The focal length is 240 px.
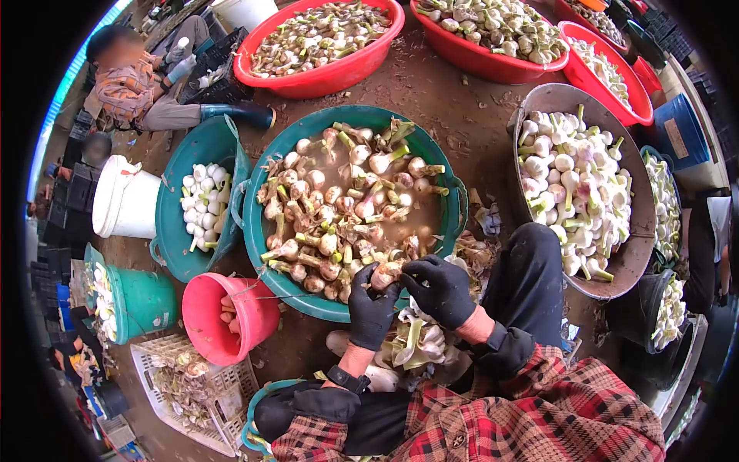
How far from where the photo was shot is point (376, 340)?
319mm

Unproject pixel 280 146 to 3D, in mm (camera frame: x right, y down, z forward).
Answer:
(-300, -262, 592)

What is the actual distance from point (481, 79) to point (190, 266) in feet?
4.263

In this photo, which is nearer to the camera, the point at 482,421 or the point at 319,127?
the point at 482,421

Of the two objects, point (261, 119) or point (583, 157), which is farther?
point (261, 119)

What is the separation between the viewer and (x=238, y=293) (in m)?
0.480

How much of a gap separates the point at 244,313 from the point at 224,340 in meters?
0.235

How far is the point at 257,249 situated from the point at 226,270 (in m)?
0.336

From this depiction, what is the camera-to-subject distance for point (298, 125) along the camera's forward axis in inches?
22.59

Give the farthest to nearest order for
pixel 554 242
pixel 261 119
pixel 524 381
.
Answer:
pixel 261 119
pixel 554 242
pixel 524 381

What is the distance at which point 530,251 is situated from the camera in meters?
0.369

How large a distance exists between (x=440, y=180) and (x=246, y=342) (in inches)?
24.48

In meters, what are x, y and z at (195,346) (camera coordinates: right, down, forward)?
(-0.543, 0.308, 0.458)

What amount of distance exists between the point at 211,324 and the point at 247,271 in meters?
0.263

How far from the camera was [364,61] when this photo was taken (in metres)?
0.614

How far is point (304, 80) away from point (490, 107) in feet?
2.169

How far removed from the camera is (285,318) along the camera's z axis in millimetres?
679

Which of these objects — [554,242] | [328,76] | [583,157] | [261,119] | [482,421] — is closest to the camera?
[482,421]

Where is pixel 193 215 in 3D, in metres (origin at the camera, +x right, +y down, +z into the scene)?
(-0.728, -0.085, 0.674)

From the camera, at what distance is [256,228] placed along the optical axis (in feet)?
1.885

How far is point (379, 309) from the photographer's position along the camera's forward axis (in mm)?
333

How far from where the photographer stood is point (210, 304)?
1.846 feet

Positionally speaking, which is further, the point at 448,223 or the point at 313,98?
the point at 313,98
